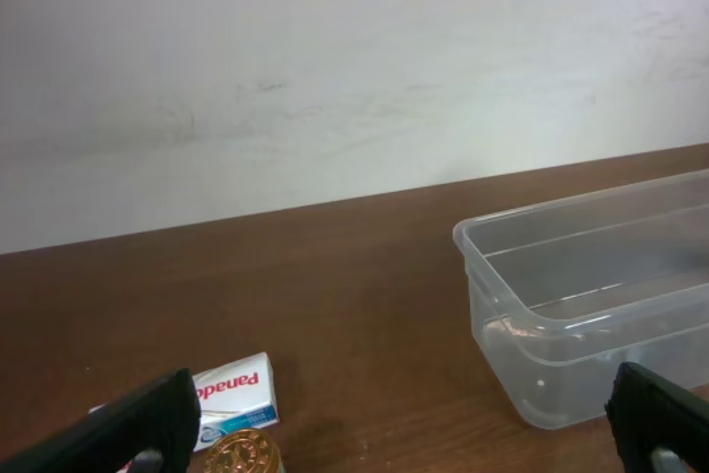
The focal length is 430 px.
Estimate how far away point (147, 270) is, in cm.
49.8
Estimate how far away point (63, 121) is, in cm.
51.0
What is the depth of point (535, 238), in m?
0.332
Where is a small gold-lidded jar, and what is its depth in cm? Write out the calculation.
Position in the image: (244, 452)
Opposite edges: (209, 450), (277, 450)
Size in the image = 277 - 209 = 68 px
Real size ≈ 3.7 cm
Depth = focal length × real size / size in the image = 430 × 3.7 / 68 = 23.4 cm
